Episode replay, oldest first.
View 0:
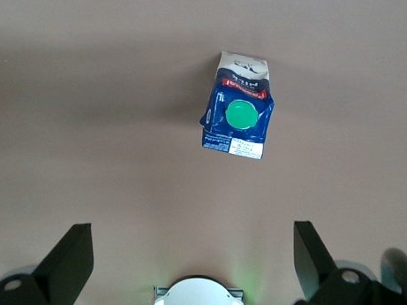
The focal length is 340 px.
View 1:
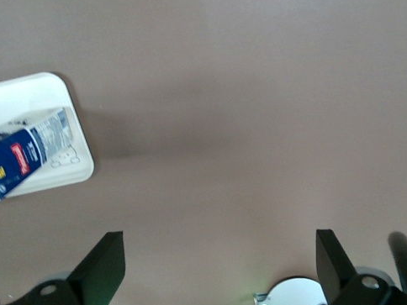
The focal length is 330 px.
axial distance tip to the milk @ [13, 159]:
30.4 centimetres.
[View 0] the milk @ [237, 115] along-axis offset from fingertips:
21.9 centimetres.
